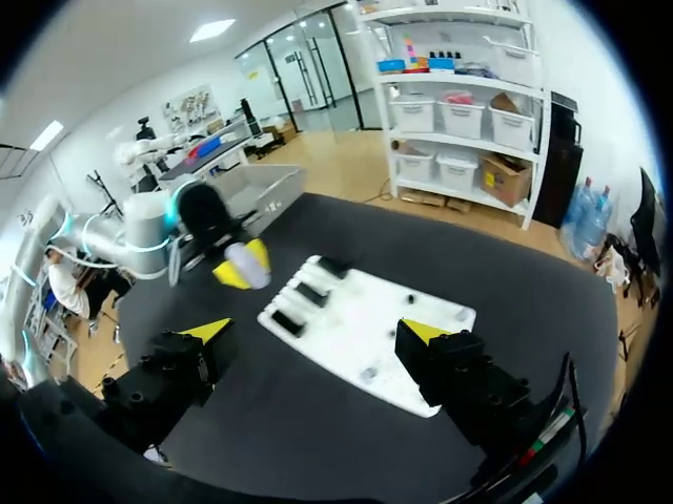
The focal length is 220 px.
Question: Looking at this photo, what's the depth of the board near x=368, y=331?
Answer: It's about 28.2 cm away.

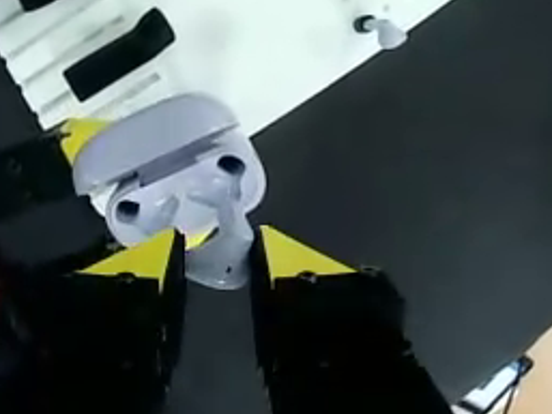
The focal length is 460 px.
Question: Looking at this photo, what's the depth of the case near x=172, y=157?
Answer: It's about 12.1 cm away.

